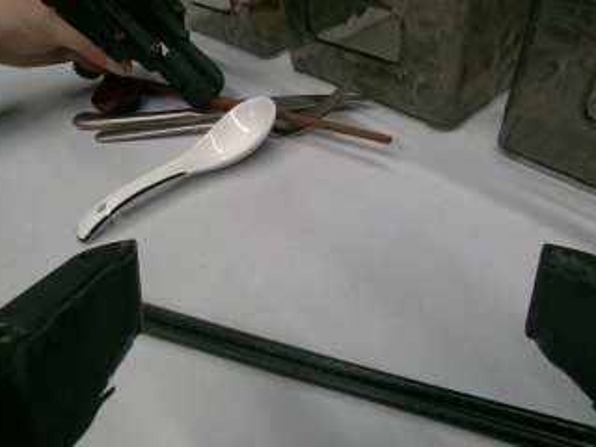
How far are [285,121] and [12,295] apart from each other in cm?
17.9

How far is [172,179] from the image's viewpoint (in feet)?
0.751

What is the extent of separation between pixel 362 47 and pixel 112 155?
0.594ft

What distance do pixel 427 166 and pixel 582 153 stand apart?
0.221 ft

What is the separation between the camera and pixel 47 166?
28.3cm

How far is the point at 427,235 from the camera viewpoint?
7.22 inches

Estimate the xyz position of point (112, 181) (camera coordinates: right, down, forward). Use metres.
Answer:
(-0.118, -0.027, 0.256)

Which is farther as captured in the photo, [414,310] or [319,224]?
[319,224]

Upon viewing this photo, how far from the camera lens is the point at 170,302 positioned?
0.182 m

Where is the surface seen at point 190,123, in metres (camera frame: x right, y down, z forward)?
(-0.075, -0.070, 0.281)

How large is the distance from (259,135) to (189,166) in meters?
0.045

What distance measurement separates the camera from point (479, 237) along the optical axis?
0.583 feet

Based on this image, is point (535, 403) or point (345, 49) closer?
point (535, 403)

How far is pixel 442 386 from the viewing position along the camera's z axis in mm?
138

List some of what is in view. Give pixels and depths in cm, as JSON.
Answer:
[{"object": "black chopstick", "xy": [364, 380], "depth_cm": 14.2}, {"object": "white ceramic spoon", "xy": [203, 155], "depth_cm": 23.8}]

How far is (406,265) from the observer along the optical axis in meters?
0.174

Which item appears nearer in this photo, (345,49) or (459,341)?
(459,341)

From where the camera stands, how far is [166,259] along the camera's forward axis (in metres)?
0.201
